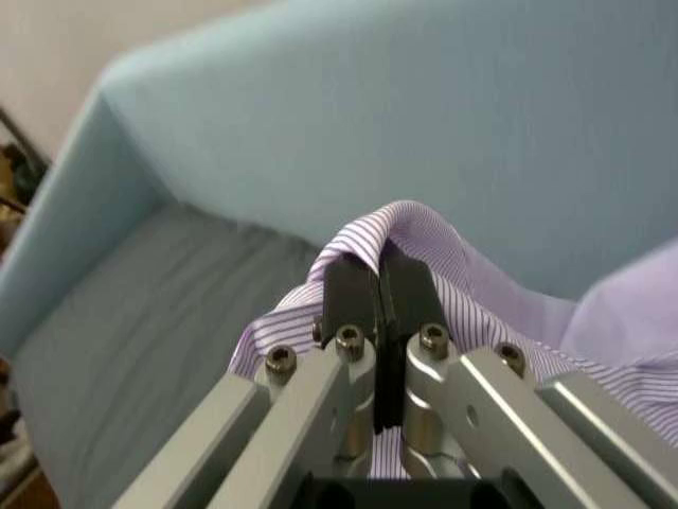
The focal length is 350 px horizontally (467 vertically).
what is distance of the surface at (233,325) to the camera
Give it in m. About 0.612 meters from the camera.
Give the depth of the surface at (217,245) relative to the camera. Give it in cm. It's 79.4 centimeters away.
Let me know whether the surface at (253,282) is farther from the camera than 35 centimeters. yes
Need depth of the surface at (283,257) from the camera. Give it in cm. It's roughly 69.7 centimeters from the lens.
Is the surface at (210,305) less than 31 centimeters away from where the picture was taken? no
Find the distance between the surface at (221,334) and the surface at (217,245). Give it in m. Best guess: 0.233 meters.
